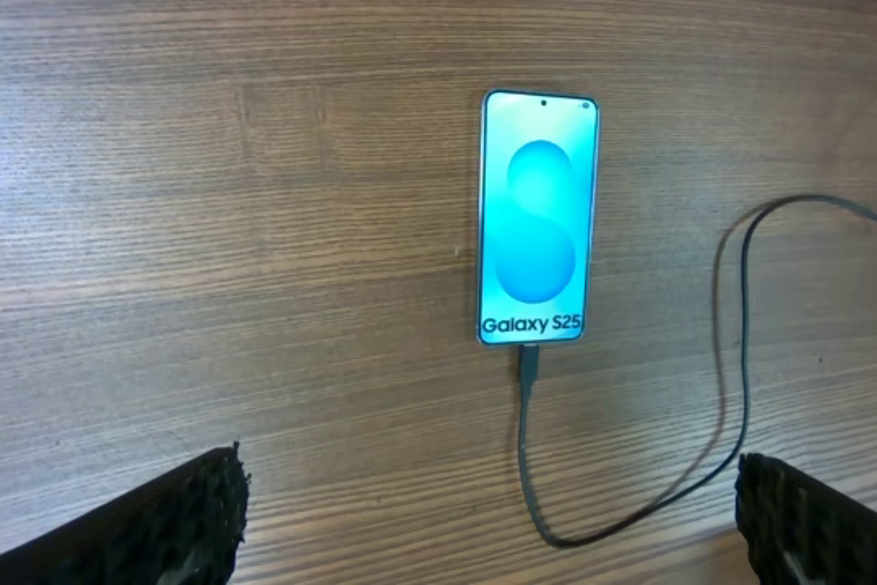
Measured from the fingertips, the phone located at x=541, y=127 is 241 millimeters away.
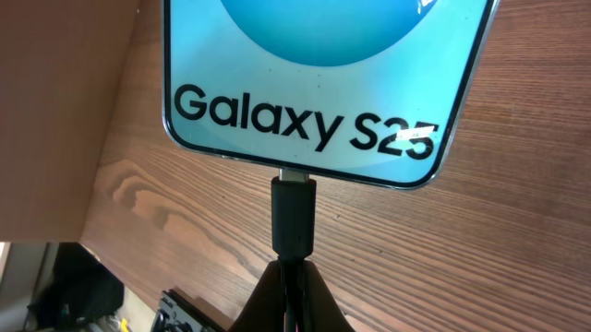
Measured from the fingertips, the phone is 60 millimeters away.
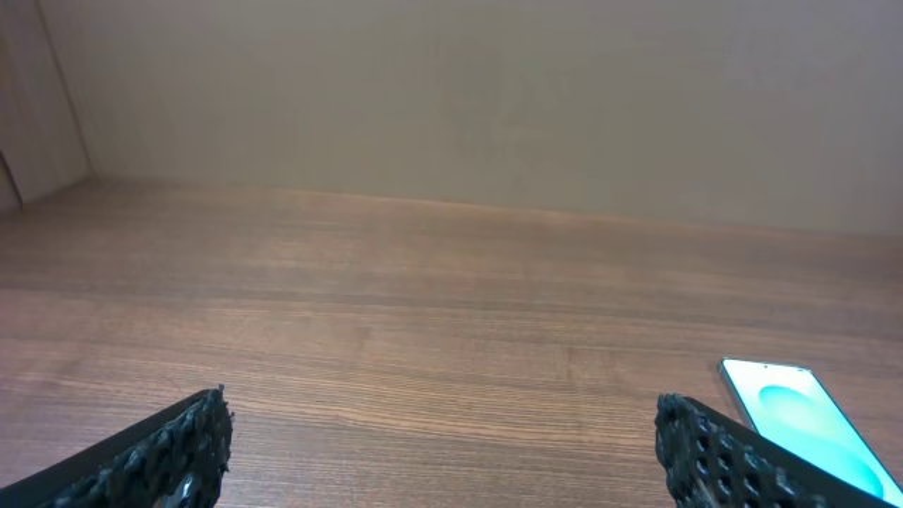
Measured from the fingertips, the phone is 340 millimeters away.
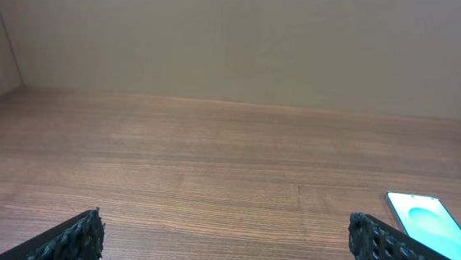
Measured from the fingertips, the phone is 340 millimeters away.
